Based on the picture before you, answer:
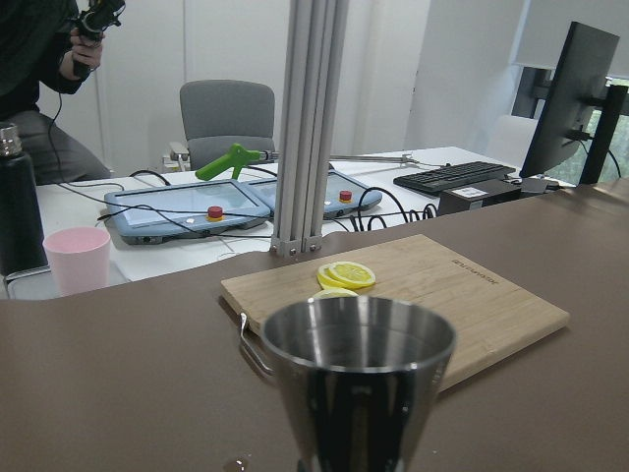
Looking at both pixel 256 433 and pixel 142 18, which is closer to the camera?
pixel 256 433

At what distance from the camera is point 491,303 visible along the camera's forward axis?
1.739ft

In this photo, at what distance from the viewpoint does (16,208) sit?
0.67 metres

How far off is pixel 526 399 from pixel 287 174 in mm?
354

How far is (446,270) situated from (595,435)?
25.4 centimetres

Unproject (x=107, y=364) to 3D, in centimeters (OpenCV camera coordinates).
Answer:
(-18.5, 11.2, 40.7)

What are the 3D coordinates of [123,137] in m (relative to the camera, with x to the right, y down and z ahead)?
(-0.960, -0.508, 2.288)

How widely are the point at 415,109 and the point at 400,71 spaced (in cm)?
21.1

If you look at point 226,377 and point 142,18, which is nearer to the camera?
point 226,377

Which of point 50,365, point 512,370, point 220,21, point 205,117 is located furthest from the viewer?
point 220,21

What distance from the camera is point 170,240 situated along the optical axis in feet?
2.81

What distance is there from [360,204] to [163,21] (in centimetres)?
170.9

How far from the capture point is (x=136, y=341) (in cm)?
43.8

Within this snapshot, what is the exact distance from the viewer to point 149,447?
334 millimetres

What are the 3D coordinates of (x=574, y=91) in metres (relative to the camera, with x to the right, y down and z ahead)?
(0.574, -0.325, 1.008)

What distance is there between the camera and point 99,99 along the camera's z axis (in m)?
2.16

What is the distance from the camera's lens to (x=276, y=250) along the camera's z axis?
0.61m

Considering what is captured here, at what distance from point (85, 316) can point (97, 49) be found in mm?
874

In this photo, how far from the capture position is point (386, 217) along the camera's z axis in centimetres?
104.3

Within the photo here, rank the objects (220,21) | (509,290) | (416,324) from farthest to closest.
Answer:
(220,21) → (509,290) → (416,324)

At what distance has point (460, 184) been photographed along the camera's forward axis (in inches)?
50.70

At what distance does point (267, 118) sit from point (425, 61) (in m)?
0.87

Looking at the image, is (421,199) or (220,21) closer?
(421,199)
